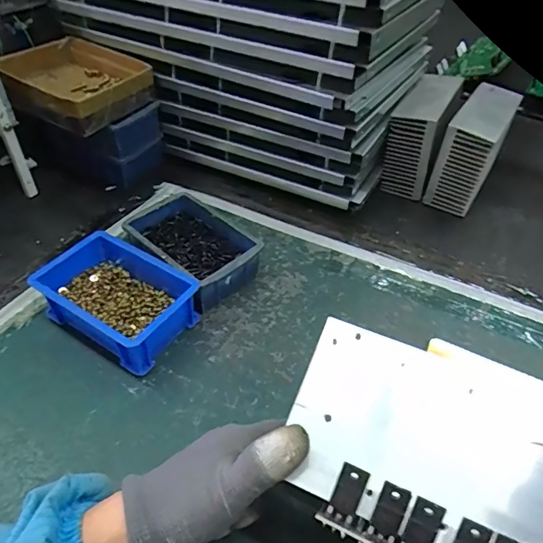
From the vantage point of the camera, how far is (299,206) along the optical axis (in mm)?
651

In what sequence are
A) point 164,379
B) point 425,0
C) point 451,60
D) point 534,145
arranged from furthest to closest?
point 451,60, point 534,145, point 425,0, point 164,379

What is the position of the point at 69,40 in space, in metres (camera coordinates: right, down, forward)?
(-0.300, -0.344, 0.691)

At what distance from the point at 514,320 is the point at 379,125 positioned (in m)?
0.292

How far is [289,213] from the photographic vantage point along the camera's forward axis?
0.646m

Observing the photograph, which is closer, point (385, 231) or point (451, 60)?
point (385, 231)

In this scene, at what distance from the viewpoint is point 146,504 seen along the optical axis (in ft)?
0.879

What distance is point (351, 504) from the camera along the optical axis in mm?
246

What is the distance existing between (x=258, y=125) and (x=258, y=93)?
5.0 centimetres

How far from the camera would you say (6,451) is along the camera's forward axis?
1.289ft

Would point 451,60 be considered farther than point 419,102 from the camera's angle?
Yes

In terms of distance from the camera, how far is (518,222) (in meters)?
0.636

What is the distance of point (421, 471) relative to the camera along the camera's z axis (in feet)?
0.859

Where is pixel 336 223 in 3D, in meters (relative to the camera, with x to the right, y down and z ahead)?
(0.087, -0.064, 0.627)

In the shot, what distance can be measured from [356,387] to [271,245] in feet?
1.076

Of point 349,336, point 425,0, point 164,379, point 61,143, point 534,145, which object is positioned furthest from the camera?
point 534,145

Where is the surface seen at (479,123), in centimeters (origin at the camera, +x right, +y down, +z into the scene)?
(25.8, -18.3, 57.7)

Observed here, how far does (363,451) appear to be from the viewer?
0.268m

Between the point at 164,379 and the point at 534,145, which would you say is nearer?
the point at 164,379

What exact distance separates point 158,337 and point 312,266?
21.2 centimetres

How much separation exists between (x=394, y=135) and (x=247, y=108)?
0.199 m

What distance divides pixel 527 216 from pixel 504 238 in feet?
0.252

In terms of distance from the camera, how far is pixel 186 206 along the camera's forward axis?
57.1cm
